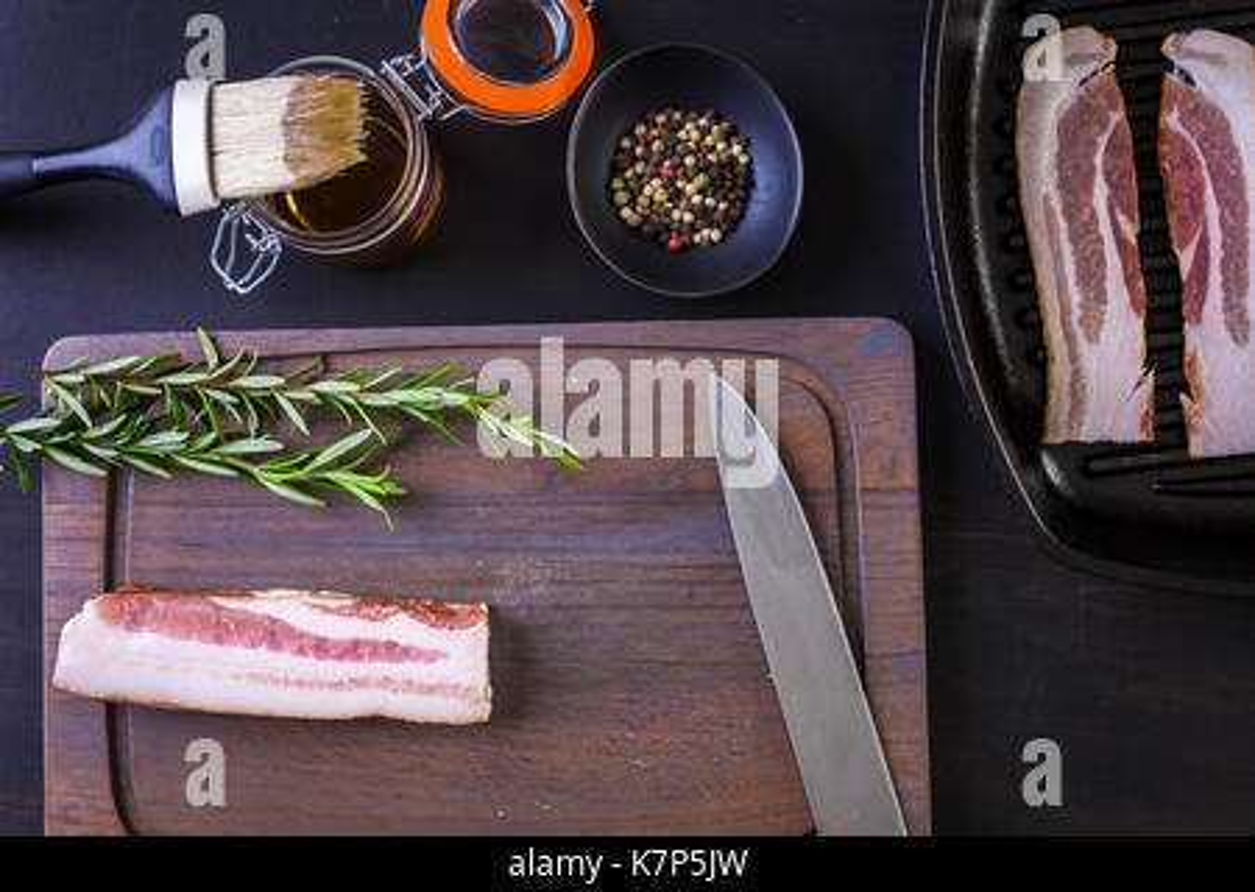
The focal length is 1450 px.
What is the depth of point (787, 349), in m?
0.46
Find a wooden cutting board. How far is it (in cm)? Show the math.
Location: (556, 595)
Edges: (46, 670), (916, 553)
Size in pixels = √((916 − 46)² + (670 − 553)²) = 878 px
Real size ≈ 27.9 cm
Depth = focal length × real size / size in pixels = 1450 × 27.9 / 878 = 46.1 cm
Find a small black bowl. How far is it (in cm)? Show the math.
Location: (693, 96)
Edges: (642, 51), (732, 288)
Size in pixels = √((732 − 642)² + (288 − 51)²) = 254 px
Real size ≈ 8.2 cm
Depth = focal length × real size / size in pixels = 1450 × 8.2 / 254 = 46.8 cm
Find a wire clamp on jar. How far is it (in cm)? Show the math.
Location: (232, 252)
Edges: (238, 204), (246, 294)
Size in pixels = √((246 − 238)² + (294 − 204)²) = 90 px
Real size ≈ 3.0 cm
Depth = focal length × real size / size in pixels = 1450 × 3.0 / 90 = 48.3 cm
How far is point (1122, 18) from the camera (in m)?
0.47
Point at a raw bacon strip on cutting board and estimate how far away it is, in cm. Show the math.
Location: (283, 653)
Edges: (65, 648), (483, 664)
Size in pixels = √((483 − 65)² + (664 − 648)²) = 418 px
Real size ≈ 13.2 cm
Depth = focal length × real size / size in pixels = 1450 × 13.2 / 418 = 45.8 cm
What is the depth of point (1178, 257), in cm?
47.2
